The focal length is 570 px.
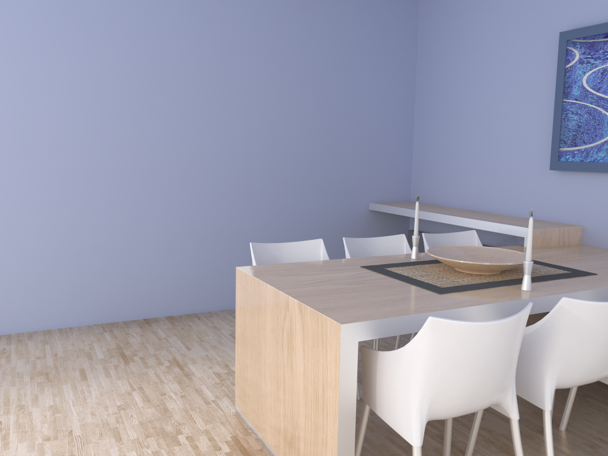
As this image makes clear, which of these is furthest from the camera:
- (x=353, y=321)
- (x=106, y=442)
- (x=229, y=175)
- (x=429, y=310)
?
(x=229, y=175)

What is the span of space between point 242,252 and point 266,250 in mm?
1517

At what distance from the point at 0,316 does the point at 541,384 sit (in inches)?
135

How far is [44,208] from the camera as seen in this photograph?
3887 mm

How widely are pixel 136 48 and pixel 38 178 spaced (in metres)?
1.13

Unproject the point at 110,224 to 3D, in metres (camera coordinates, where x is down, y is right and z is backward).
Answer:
(-0.02, -1.40, -4.09)

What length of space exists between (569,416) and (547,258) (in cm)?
87

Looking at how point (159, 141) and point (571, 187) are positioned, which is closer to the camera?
point (571, 187)

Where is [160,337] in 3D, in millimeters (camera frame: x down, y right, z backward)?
(747, -977, -3875)

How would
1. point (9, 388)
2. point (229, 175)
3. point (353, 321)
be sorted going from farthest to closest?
point (229, 175) → point (9, 388) → point (353, 321)

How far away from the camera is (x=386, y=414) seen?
1.92 metres

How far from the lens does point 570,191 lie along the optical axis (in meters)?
3.74

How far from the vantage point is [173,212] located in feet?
14.1

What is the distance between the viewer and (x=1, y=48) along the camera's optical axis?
365 cm

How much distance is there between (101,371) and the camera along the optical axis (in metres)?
3.27

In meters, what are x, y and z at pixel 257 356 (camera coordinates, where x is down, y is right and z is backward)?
(0.57, -0.21, -2.53)

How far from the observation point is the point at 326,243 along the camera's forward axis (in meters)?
4.92

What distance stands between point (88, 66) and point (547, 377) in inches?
135

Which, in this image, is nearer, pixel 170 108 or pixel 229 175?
pixel 170 108

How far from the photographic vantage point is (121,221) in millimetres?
4128

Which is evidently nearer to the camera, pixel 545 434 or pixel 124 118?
pixel 545 434

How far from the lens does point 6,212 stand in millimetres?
3785

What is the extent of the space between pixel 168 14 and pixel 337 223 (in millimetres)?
2149
